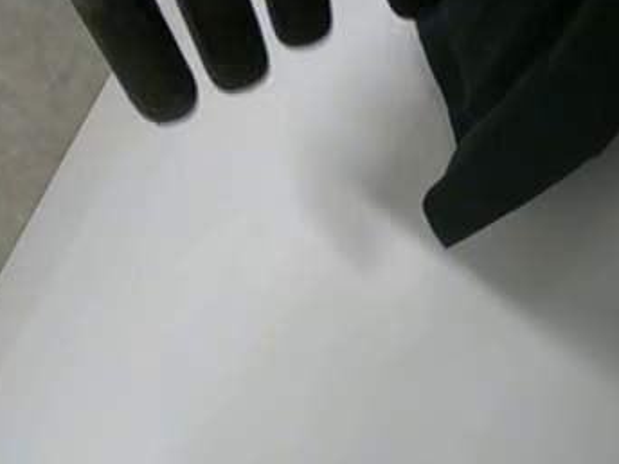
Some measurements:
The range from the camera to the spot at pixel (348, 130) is 35.0 centimetres.
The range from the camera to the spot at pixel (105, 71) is 58.9 centimetres.
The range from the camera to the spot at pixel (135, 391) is 39.3 centimetres.
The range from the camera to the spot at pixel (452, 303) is 26.5 centimetres.
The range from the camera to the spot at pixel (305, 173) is 36.1 centimetres.
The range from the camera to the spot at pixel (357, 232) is 31.9 centimetres.
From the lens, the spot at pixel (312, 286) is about 32.7 centimetres away.
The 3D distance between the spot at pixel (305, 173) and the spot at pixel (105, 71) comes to 29.8 centimetres.
